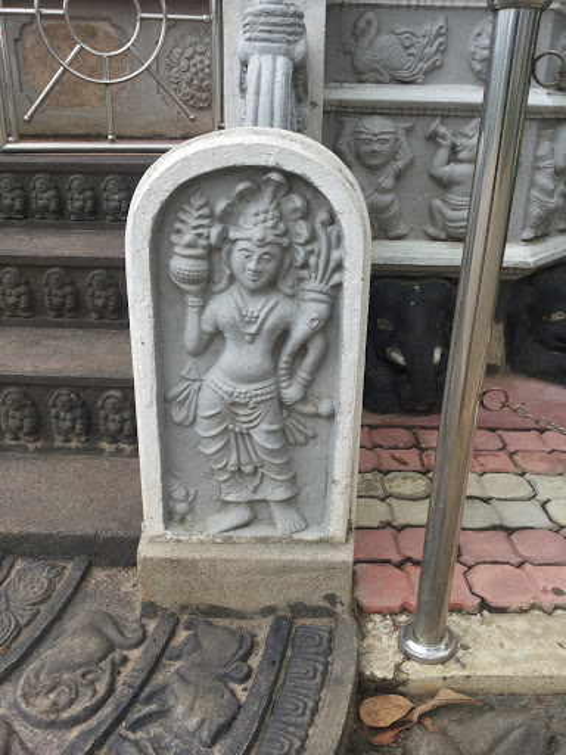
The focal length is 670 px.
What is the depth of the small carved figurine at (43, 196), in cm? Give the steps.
Edges: (44, 173), (46, 220)
Real size ≈ 19.2 cm
Size in the image = √((46 - 44)² + (220 - 173)²) = 47 px
Distance = focal length · real size / size in the image = 670 · 19.2 / 47 = 273.7 cm
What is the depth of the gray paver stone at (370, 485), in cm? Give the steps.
Edges: (373, 471), (373, 497)
Real size ≈ 9.6 cm
Size in the image = 497 - 471 = 26 px
Distance = focal length · real size / size in the image = 670 · 9.6 / 26 = 247.4 cm
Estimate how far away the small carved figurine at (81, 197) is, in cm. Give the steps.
Edges: (79, 174), (81, 221)
Real size ≈ 19.4 cm
Size in the image = √((81 - 79)² + (221 - 174)²) = 47 px
Distance = focal length · real size / size in the image = 670 · 19.4 / 47 = 276.6 cm
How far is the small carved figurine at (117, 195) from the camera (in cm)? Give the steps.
Edges: (114, 174), (117, 222)
Real size ≈ 19.7 cm
Size in the image = √((117 - 114)² + (222 - 174)²) = 48 px
Distance = focal length · real size / size in the image = 670 · 19.7 / 48 = 275.0 cm
